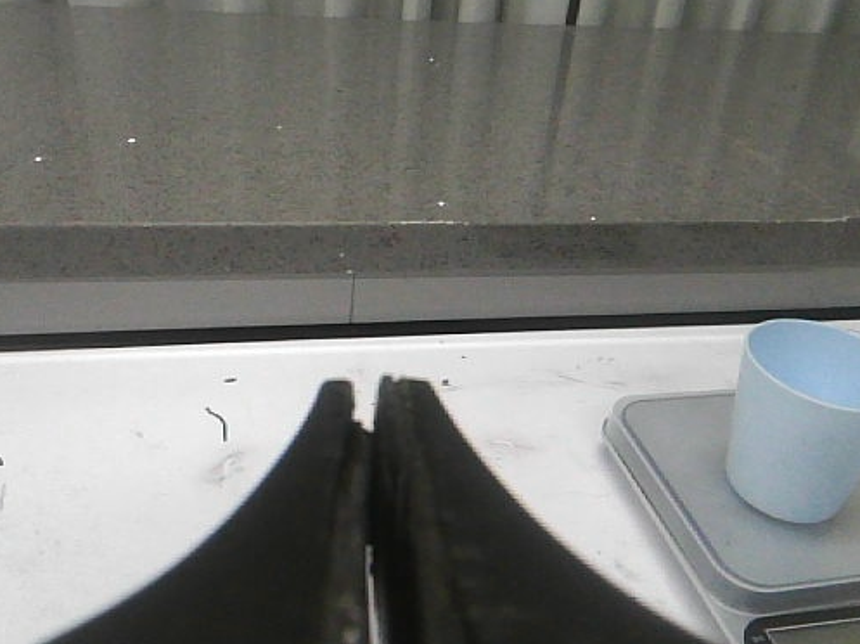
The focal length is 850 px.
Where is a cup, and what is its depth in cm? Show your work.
Pixel: (791, 450)
Edges: (796, 521), (835, 327)
Size in the image = √((835 - 796)² + (521 - 327)²) = 198 px
Actual size ≈ 10.0 cm
Depth = focal length · actual size / size in the image = 850 · 10.0 / 198 = 42.9 cm
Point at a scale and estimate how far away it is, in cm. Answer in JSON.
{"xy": [822, 605], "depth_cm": 40.4}
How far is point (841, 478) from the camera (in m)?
0.41
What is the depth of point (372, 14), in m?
1.20
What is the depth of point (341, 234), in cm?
58.1
